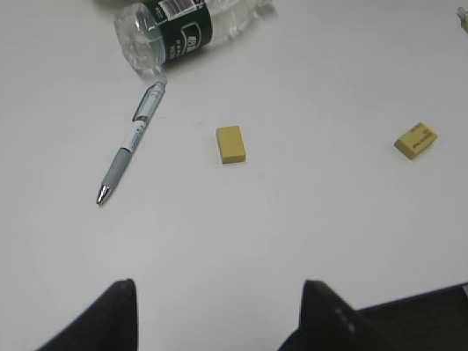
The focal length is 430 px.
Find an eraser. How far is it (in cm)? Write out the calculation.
Location: (420, 136)
Edge pixels: (402, 153), (429, 127)
Span in pixels = √((429 − 402)² + (153 − 127)²) = 37 px
Physical span ≈ 3.5 cm
Depth = focal length × physical span ÷ span in pixels = 430 × 3.5 ÷ 37 = 40.7 cm
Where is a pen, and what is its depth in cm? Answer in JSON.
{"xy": [152, 97], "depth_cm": 41.2}
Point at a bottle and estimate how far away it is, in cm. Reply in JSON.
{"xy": [158, 31], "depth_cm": 39.5}
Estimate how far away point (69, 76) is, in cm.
42.8
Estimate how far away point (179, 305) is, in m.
0.328
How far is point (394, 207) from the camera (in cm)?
37.5
